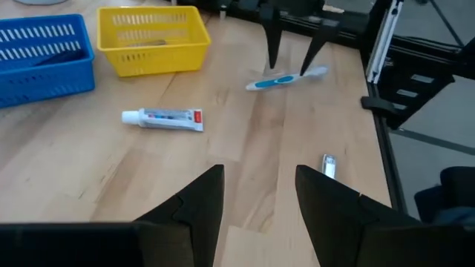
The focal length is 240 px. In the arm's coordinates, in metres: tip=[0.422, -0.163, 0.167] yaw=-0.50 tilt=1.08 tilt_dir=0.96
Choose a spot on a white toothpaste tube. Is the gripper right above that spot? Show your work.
White toothpaste tube: pixel (149, 118)
Spot straight below the gripper: (217, 266)
Offset right in the picture ≈ -0.097 m
Offset up in the picture ≈ 0.157 m
Picture right, in the arm's axes = (cos(yaw), sin(yaw)) = (cos(-0.50), sin(-0.50)) = (0.878, -0.479)
Picture up, in the arm's axes = (-sin(yaw), cos(yaw)) = (0.479, 0.878)
Move = offset right × picture right + offset up × picture up = -0.097 × (0.878, -0.479) + 0.157 × (0.479, 0.878) = (-0.010, 0.184) m
New position = tip + move = (0.422, -0.163) + (-0.010, 0.184) = (0.412, 0.021) m
Length of the move = √((-0.010)² + 0.184²) = 0.184 m
Lined up (within 0.02 m)? 0.184 ≥ 0.02, so no
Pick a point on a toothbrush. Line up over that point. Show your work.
Toothbrush: pixel (319, 70)
Spot straight below the gripper: (217, 266)
Offset right in the picture ≈ 0.159 m
Offset up in the picture ≈ 0.310 m
Picture right, in the arm's axes = (cos(yaw), sin(yaw)) = (cos(-0.50), sin(-0.50)) = (0.878, -0.479)
Picture up, in the arm's axes = (-sin(yaw), cos(yaw)) = (0.479, 0.878)
Move = offset right × picture right + offset up × picture up = 0.159 × (0.878, -0.479) + 0.310 × (0.479, 0.878) = (0.288, 0.196) m
New position = tip + move = (0.422, -0.163) + (0.288, 0.196) = (0.710, 0.033) m
Length of the move = √(0.288² + 0.196²) = 0.348 m
Lined up to begin with (within 0.02 m)? 0.348 ≥ 0.02, so no
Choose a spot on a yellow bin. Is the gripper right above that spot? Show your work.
Yellow bin: pixel (139, 36)
Spot straight below the gripper: (217, 266)
Offset right in the picture ≈ -0.159 m
Offset up in the picture ≈ 0.341 m
Picture right, in the arm's axes = (cos(yaw), sin(yaw)) = (cos(-0.50), sin(-0.50)) = (0.878, -0.479)
Picture up, in the arm's axes = (-sin(yaw), cos(yaw)) = (0.479, 0.878)
Move = offset right × picture right + offset up × picture up = -0.159 × (0.878, -0.479) + 0.341 × (0.479, 0.878) = (0.024, 0.376) m
New position = tip + move = (0.422, -0.163) + (0.024, 0.376) = (0.446, 0.213) m
Length of the move = √(0.024² + 0.376²) = 0.377 m
Lined up (within 0.02 m)? 0.377 ≥ 0.02, so no
